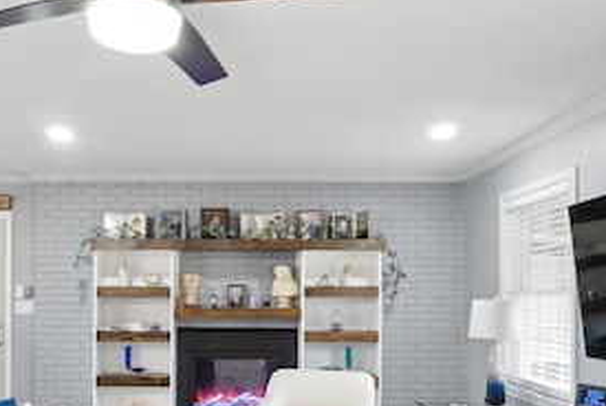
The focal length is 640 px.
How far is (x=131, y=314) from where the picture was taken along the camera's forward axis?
5688 millimetres

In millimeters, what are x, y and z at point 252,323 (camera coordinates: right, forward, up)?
(-468, 5721, -1097)

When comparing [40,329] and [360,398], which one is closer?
[360,398]

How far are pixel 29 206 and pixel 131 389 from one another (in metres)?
1.95

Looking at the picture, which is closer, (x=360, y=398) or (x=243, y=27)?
(x=243, y=27)

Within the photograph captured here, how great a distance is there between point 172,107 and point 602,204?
239 centimetres

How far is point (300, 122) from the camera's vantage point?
431 centimetres

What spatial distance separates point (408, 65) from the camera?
10.9ft

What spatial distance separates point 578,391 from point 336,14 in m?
2.48

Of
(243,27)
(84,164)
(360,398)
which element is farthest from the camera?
(84,164)

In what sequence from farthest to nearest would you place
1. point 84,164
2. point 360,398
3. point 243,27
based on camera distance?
1. point 84,164
2. point 360,398
3. point 243,27

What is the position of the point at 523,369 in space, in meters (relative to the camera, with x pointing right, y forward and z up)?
(1.60, 4.75, -1.23)

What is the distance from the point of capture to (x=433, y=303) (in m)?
5.96

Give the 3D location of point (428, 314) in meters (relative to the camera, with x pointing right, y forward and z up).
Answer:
(1.13, 5.94, -1.04)

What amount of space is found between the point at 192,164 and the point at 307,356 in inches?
78.2

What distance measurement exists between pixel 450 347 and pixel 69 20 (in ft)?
14.5

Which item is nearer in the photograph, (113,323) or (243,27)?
(243,27)

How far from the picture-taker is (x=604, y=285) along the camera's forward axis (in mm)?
3350

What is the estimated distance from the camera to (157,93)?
12.1 feet

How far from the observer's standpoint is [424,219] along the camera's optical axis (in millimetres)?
6086

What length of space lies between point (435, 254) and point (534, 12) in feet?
11.4

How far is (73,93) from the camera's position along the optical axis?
3.66 m

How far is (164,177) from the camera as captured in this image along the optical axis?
584 cm
